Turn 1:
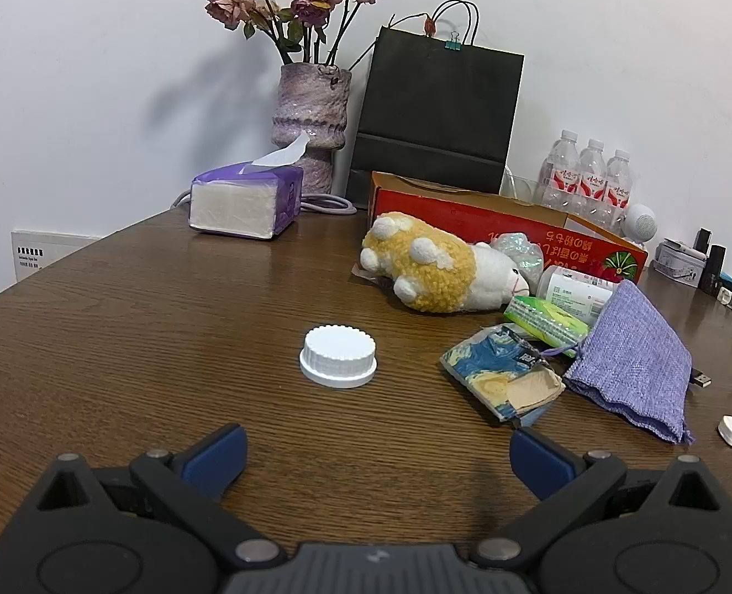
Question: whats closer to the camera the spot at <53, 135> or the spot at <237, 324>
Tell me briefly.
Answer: Looks like the spot at <237, 324>.

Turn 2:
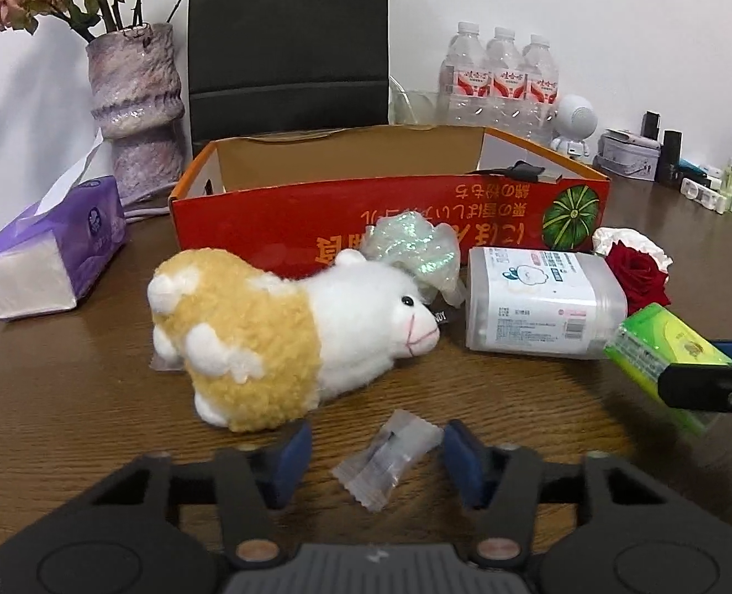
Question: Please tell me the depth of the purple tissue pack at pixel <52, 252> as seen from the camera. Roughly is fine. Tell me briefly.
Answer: Somewhere near 230 millimeters.

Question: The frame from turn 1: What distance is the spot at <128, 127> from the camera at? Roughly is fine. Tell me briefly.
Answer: Somewhere near 766 millimeters.

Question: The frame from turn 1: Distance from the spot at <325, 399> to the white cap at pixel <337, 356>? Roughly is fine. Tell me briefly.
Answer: Somewhere around 23 millimeters.

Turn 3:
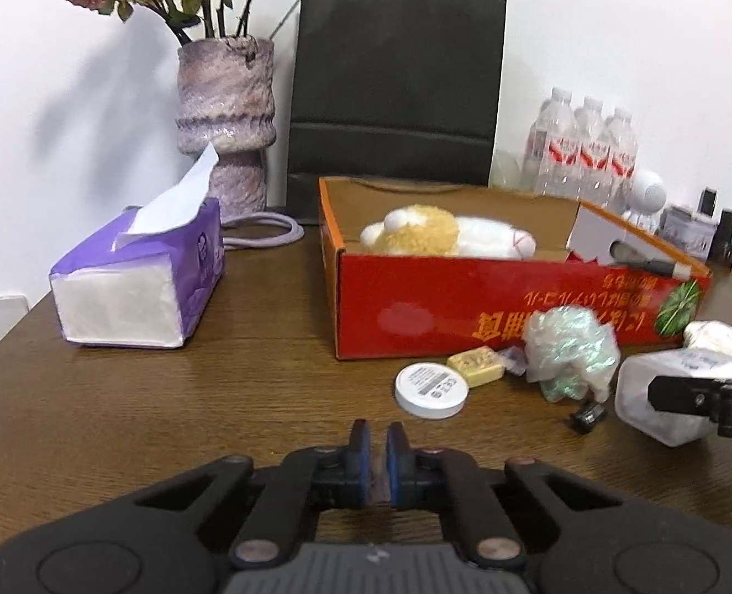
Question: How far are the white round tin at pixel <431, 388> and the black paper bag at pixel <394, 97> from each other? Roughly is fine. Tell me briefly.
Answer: ~375 millimeters

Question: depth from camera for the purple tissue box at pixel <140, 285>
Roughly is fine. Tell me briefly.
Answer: Around 227 millimeters.

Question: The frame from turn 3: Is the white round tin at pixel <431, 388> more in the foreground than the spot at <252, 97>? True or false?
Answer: true

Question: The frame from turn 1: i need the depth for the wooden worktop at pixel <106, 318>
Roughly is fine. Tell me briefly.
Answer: It's roughly 229 millimeters from the lens.

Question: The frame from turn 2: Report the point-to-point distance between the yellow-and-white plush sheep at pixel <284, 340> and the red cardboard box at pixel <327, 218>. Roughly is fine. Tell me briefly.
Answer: Just about 122 millimeters.

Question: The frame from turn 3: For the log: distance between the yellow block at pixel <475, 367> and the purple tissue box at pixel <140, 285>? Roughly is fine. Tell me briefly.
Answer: Roughly 210 millimeters.

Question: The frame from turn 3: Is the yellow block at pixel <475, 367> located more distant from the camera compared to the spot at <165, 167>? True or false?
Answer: false

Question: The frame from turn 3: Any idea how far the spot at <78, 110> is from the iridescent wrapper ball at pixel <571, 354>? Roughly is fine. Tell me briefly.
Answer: My estimate is 740 millimeters.

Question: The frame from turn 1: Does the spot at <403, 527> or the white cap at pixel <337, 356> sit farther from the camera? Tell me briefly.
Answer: The more distant is the white cap at pixel <337, 356>.

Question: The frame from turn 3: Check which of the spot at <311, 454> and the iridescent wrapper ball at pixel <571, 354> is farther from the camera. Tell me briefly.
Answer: My answer is the iridescent wrapper ball at pixel <571, 354>.

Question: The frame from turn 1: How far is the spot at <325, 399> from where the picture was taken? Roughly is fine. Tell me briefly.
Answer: It's roughly 192 millimeters from the lens.

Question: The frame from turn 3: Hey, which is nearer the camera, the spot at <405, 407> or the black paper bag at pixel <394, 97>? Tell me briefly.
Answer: The spot at <405, 407> is nearer the lens.

